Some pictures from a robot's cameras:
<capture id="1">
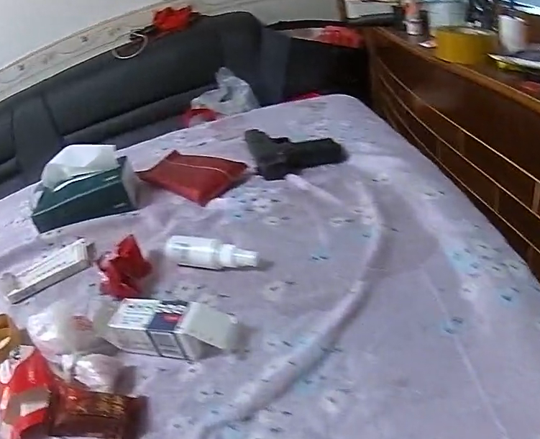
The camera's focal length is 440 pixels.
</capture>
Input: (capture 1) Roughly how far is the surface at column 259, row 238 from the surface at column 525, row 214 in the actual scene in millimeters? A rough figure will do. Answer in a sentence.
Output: It comes to 406 mm.
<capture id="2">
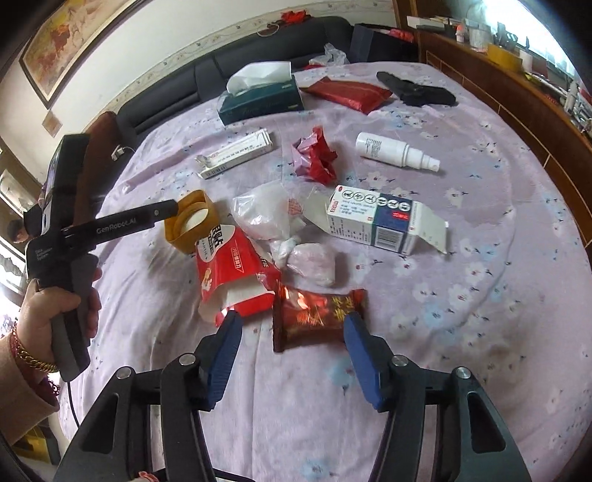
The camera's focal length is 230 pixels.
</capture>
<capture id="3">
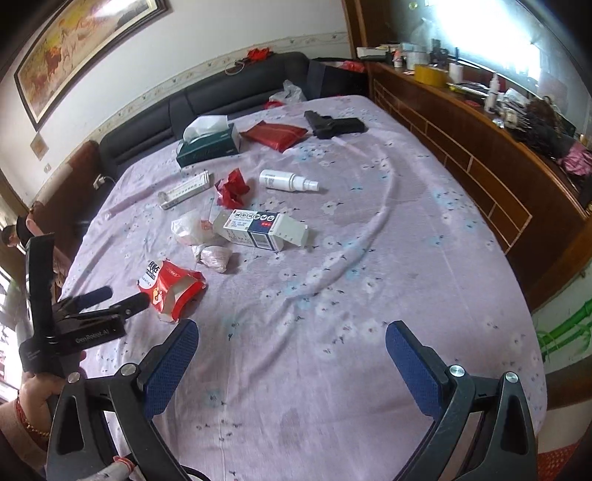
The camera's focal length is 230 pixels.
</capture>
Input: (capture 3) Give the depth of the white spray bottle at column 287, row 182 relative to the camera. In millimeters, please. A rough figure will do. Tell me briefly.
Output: Approximately 330 mm.
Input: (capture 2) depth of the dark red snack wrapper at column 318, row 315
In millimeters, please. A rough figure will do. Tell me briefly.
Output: Looks like 139 mm.
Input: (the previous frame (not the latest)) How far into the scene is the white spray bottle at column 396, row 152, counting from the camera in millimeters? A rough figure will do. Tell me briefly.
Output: Depth: 209 mm.
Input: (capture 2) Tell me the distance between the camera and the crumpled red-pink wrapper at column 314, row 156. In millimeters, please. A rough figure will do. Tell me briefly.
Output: Somewhere near 212 mm.
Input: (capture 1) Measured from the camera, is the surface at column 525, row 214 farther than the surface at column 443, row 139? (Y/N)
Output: N
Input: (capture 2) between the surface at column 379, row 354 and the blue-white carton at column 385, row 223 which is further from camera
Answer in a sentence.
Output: I think the blue-white carton at column 385, row 223.
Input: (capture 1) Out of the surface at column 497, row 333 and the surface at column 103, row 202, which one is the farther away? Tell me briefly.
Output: Looks like the surface at column 103, row 202.
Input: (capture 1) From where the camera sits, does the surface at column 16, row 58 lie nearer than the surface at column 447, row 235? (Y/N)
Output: N
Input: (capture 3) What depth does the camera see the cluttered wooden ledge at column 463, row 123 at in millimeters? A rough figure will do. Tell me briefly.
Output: Somewhere near 348 mm.
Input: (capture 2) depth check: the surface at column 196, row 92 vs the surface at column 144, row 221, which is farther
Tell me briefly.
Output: The surface at column 196, row 92, by depth.
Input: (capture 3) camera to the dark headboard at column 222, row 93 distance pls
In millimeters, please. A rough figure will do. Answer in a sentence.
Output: That's 1110 mm.
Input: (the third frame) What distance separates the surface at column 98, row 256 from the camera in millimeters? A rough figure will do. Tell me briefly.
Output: Estimated at 378 mm.
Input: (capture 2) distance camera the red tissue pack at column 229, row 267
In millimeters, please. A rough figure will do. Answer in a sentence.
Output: It's roughly 180 mm from the lens.
